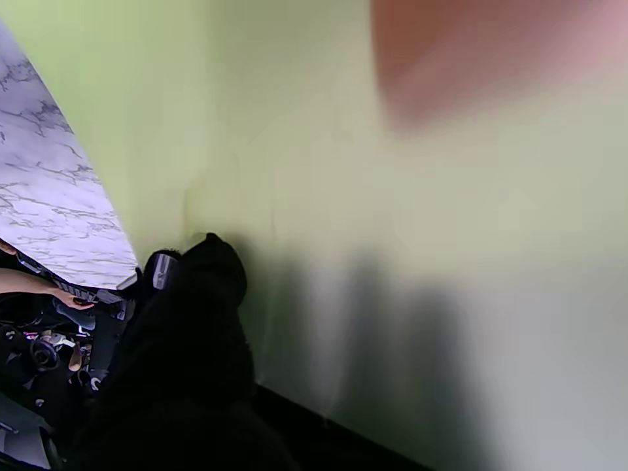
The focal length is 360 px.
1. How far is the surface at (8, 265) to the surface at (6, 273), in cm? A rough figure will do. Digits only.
3
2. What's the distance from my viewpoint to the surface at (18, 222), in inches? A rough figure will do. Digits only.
17
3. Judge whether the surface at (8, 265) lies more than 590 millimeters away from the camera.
Yep.
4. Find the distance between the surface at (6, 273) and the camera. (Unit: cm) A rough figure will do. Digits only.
111
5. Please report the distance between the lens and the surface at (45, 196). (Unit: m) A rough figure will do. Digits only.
0.35
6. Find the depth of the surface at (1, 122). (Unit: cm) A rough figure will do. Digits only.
24
